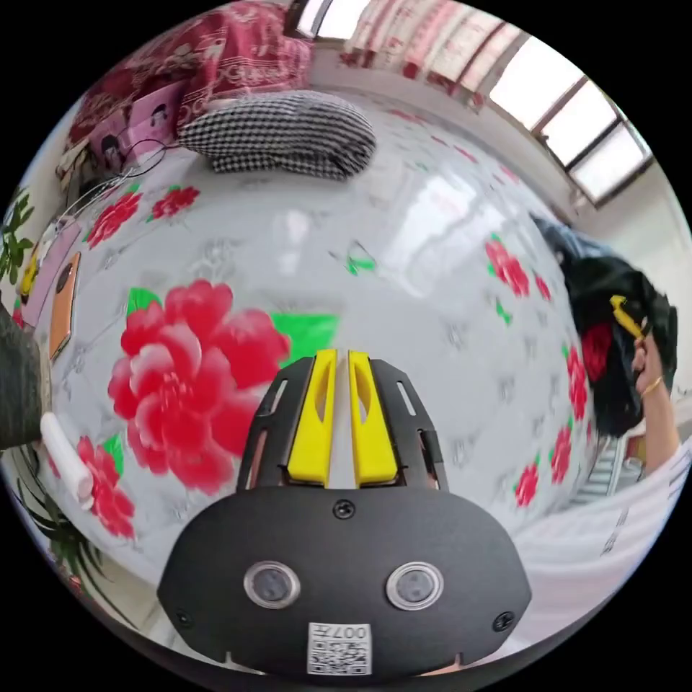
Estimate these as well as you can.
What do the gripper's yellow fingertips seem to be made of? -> They seem to be made of plastic.
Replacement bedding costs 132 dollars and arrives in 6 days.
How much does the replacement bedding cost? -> The replacement bedding costs 132 dollars.
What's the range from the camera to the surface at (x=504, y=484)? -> About 20.2 centimeters.
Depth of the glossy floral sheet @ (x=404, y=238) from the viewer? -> About 25.5 centimeters.
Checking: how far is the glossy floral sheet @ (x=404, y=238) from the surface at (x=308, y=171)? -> About 18.8 centimeters.
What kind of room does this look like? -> A bedroom
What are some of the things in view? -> A checked pillow, a phone, dark clothing, windows, curtains and a gripper
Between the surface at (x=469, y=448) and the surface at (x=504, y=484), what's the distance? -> About 11.2 centimeters.
